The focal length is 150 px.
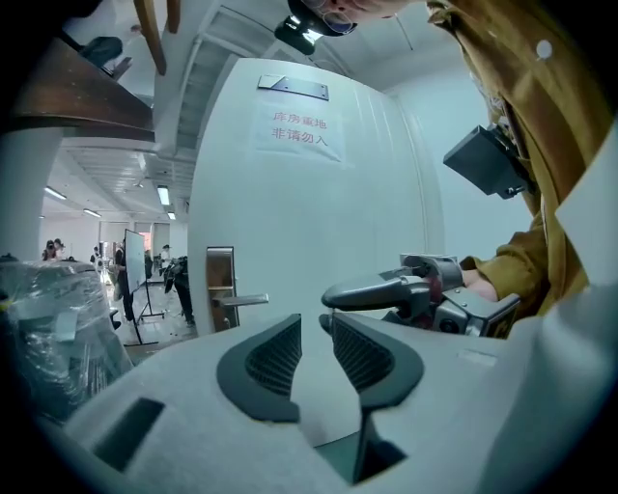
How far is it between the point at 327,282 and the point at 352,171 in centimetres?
38.2

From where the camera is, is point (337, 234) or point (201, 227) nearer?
point (201, 227)

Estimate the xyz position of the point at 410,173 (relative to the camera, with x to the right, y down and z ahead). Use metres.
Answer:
(0.469, -0.333, 0.556)

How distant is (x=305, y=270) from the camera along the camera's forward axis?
1.356 feet

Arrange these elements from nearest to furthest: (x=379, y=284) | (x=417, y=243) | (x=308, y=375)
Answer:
(x=379, y=284) < (x=308, y=375) < (x=417, y=243)

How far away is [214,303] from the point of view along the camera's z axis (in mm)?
322

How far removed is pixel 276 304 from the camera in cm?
38.7

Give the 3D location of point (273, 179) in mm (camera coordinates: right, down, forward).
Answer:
(-100, -182, 381)

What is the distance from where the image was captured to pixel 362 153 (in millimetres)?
475

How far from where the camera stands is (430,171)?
20.07 inches

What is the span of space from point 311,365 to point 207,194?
0.613m

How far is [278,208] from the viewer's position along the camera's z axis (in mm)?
387

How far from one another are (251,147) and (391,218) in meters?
0.537

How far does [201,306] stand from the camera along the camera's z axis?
0.315 metres

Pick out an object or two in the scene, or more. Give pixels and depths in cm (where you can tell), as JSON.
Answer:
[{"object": "paper sign", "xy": [300, 133], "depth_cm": 40.2}, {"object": "hall", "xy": [166, 326]}, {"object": "lock plate", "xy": [221, 284], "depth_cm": 32.8}]

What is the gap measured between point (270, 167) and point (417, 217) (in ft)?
2.071

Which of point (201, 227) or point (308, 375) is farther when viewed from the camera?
point (308, 375)

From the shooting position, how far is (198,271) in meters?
0.314
